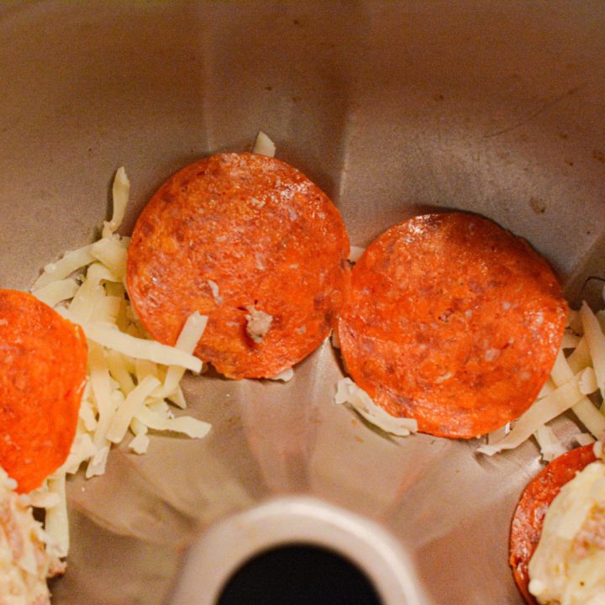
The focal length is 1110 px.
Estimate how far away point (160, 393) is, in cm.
22.0
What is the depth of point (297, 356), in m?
0.228
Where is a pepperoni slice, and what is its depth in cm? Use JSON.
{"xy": [451, 323], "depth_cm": 22.6}
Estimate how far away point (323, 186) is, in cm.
23.3
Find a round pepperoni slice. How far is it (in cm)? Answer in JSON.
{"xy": [240, 263], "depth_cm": 22.2}
